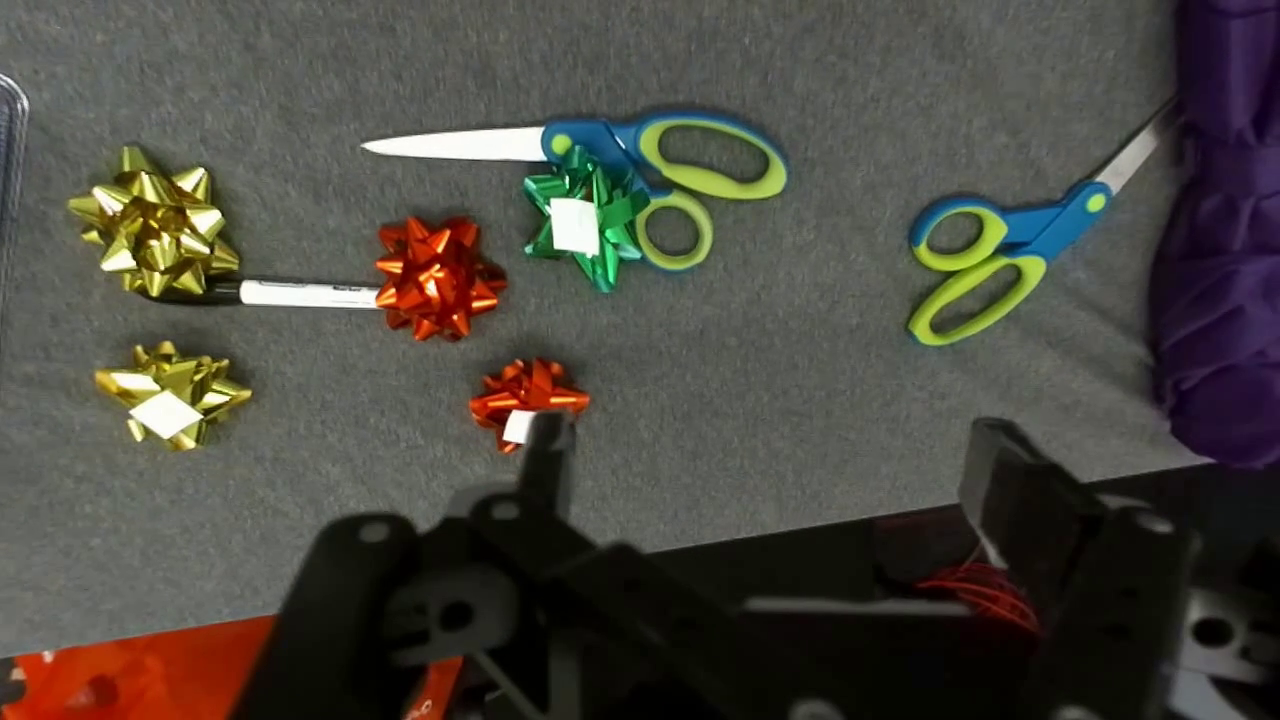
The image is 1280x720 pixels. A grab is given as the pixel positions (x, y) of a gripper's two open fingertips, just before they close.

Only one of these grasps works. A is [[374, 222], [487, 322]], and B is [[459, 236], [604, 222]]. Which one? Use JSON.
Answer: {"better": "A", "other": "finger_hits_object"}

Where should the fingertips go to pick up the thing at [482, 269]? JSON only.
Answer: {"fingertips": [[359, 252], [516, 303]]}

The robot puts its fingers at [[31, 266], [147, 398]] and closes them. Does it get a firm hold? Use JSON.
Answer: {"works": false, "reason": "finger_hits_object"}

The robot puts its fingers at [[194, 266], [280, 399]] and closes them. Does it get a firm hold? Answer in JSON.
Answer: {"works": false, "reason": "misses"}

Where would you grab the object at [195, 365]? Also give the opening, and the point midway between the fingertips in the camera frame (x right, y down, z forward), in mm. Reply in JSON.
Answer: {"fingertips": [[104, 332], [252, 416]], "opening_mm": 83, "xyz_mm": [-250, 6, 402]}

